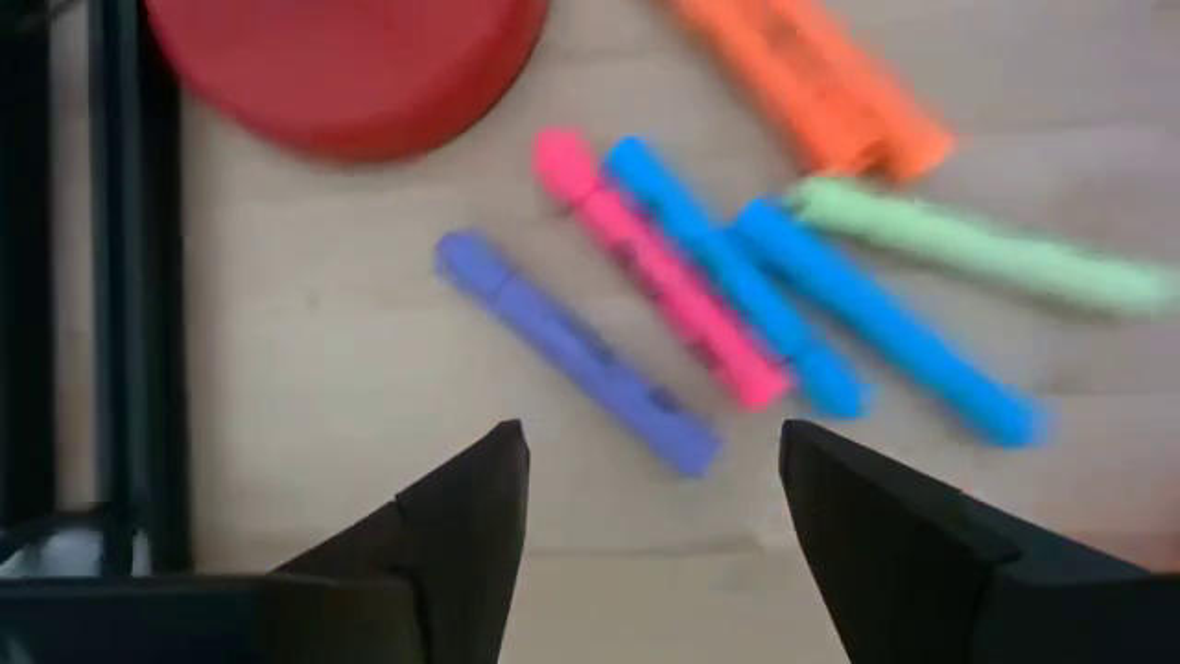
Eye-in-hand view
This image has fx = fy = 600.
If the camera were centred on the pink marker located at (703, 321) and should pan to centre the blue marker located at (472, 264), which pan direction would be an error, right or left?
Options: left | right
right

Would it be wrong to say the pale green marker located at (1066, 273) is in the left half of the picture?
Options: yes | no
yes

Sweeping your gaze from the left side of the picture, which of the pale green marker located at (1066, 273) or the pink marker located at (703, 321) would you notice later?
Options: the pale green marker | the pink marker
the pale green marker

